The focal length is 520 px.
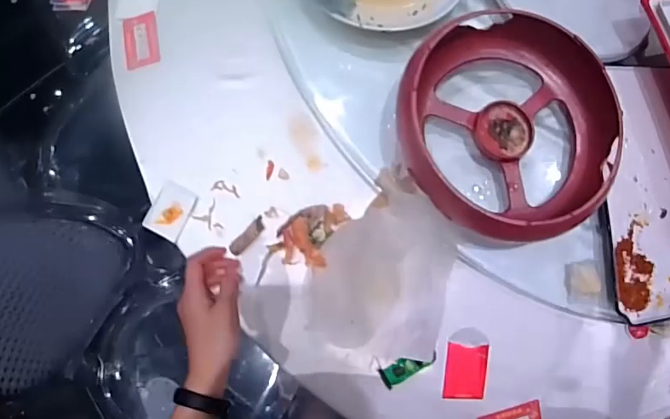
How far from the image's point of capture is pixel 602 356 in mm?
640

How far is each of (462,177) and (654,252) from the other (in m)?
0.294

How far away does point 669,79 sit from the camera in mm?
649

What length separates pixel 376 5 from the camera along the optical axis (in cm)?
67.7

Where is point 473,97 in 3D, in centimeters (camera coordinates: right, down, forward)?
(19.3, -15.6, 69.9)

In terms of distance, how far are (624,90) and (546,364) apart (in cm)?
40.1

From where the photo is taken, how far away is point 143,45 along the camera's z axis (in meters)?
0.729

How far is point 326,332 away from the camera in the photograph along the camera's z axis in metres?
0.649

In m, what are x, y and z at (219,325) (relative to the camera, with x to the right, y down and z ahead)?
(-0.109, 0.109, 0.479)

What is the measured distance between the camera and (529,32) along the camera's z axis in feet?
2.088

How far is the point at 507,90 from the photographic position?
69.7 centimetres

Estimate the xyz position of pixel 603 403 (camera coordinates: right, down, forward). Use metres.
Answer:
(0.381, 0.266, 0.628)

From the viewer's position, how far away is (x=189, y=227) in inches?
26.79

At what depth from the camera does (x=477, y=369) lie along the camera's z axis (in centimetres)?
64.9
